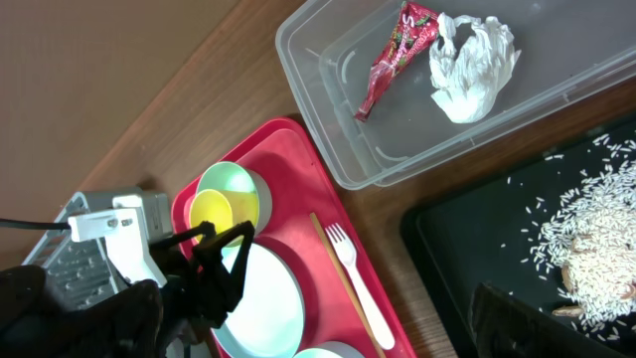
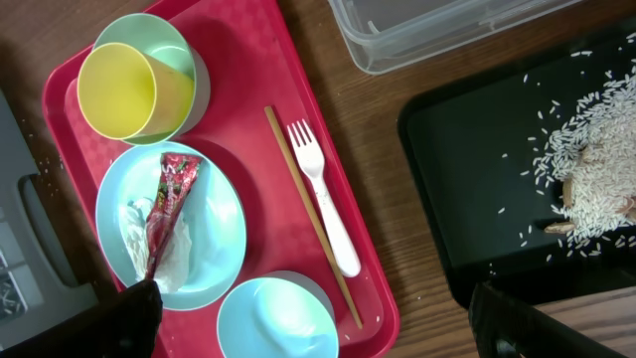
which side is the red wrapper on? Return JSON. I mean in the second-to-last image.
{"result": "right"}
